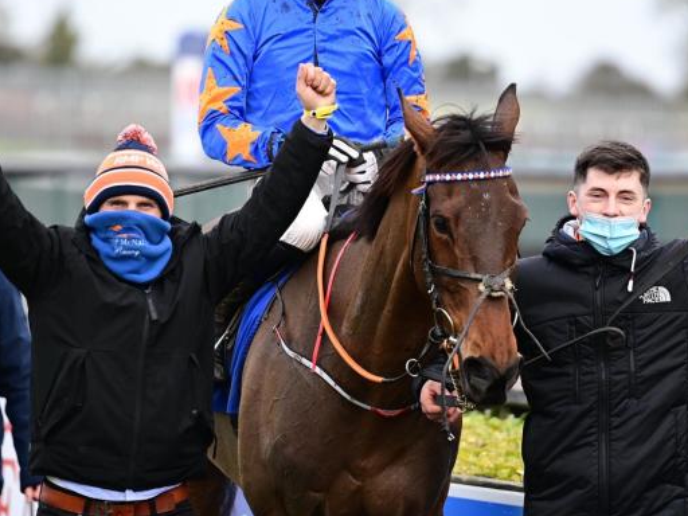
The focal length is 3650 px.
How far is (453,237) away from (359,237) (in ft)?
4.69

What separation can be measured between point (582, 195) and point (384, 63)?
2116 millimetres

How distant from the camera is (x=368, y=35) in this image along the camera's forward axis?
38.1 ft

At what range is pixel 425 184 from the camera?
9.46 meters

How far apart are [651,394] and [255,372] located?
5.87 ft

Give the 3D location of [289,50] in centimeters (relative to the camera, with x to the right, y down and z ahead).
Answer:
(-17, -66, 1154)

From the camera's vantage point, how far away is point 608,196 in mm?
9670

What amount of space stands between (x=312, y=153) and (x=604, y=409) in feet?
3.33

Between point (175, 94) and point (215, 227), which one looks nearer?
point (215, 227)

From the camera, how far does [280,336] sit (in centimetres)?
1087

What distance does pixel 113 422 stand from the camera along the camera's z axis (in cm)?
917

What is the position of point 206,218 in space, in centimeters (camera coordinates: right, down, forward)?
(-93, -27, 2467)

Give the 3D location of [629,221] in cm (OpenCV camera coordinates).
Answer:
(76, -10, 968)

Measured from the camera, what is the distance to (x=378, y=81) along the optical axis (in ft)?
38.4

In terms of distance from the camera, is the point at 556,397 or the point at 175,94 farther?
the point at 175,94

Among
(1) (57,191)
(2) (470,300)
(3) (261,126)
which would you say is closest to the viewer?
(2) (470,300)

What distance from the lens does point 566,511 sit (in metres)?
9.47

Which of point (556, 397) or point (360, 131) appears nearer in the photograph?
point (556, 397)

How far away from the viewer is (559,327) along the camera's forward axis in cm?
972

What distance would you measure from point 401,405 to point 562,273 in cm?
68

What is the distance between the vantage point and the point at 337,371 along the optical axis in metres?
10.4

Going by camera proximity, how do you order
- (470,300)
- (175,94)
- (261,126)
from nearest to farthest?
(470,300) < (261,126) < (175,94)

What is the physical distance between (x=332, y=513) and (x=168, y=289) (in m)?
1.20
